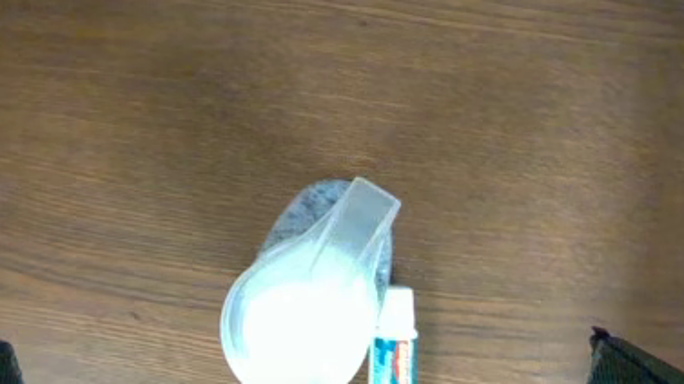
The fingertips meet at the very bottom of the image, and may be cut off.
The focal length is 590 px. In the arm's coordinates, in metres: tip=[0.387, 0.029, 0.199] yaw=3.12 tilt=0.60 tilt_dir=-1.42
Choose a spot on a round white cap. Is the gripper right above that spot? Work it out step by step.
Round white cap: at (394, 326)
Where the gripper would land: (325, 333)
Error right in the image ≈ 0.020 m
Error up in the image ≈ -0.018 m
Image right, in the arm's axes = (cos(yaw), sin(yaw)) = (cos(3.12), sin(3.12)) = (-1.000, 0.022)
Image up, in the arm's axes = (-sin(yaw), cos(yaw)) = (-0.022, -1.000)
Move = error right × image right + error up × image up = 0.020 × (-1.000, 0.022) + (-0.018) × (-0.022, -1.000) = (-0.020, 0.018) m
Goal = tip + move = (0.387, 0.029) + (-0.020, 0.018) = (0.367, 0.047) m
Distance to move = √((-0.020)² + 0.018²) = 0.027 m
Lined up (within 0.02 m)? 0.027 ≥ 0.02, so no
